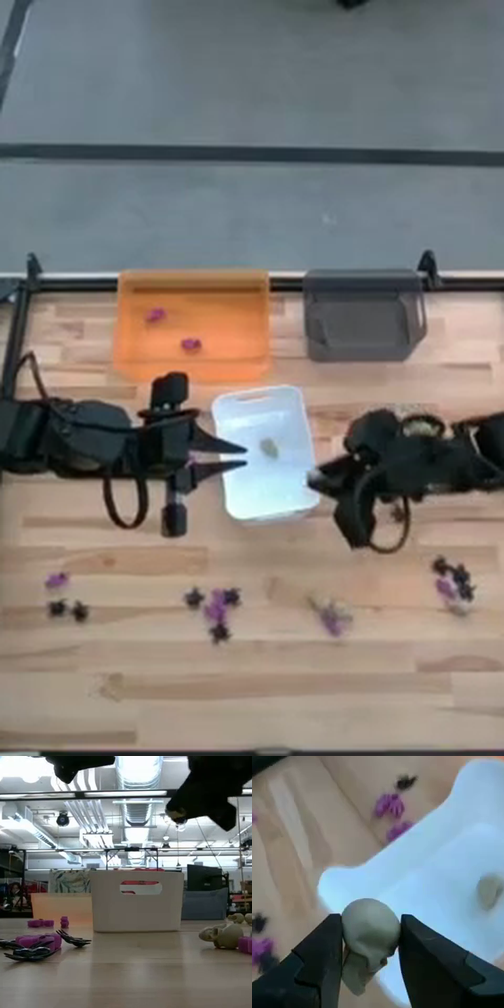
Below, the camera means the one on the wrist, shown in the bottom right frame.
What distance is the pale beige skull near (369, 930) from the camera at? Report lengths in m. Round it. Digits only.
0.10
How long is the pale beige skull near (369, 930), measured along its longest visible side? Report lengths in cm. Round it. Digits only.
3
